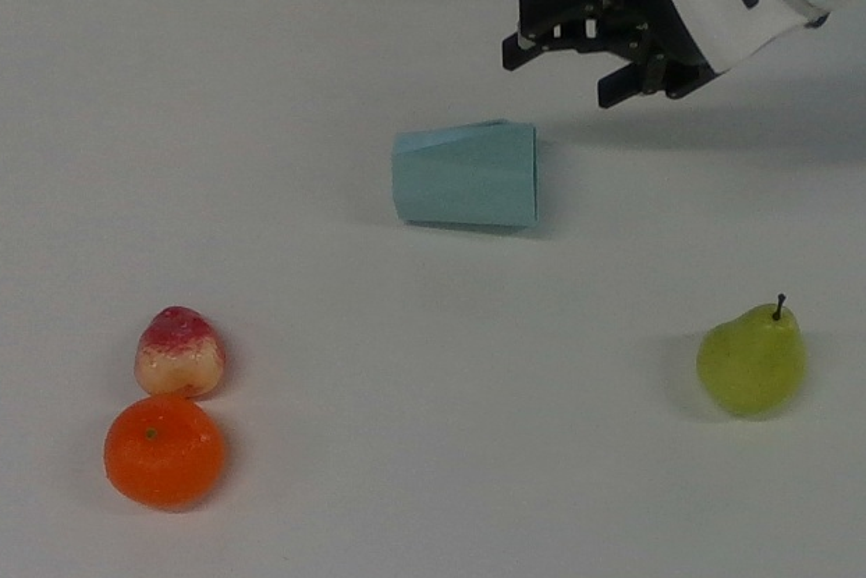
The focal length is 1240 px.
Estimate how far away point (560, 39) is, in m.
0.804
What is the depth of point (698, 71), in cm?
85.2
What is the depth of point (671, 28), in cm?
76.0
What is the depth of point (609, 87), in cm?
89.5
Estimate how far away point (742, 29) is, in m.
0.690
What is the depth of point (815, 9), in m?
0.715
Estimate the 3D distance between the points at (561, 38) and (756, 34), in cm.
15.3
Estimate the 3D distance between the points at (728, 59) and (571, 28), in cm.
14.4
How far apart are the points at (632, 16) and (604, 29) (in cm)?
2.3
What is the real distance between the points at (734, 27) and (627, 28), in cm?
12.2
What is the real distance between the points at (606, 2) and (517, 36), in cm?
7.4
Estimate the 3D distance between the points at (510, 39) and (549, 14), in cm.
6.2
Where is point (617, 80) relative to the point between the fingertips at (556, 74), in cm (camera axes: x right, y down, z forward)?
4.4, 0.1, 1.5
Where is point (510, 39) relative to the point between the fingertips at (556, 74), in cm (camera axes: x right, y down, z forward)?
-3.1, -1.3, -4.4
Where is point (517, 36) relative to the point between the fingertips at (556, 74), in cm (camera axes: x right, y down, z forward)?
-2.7, -1.3, -5.3
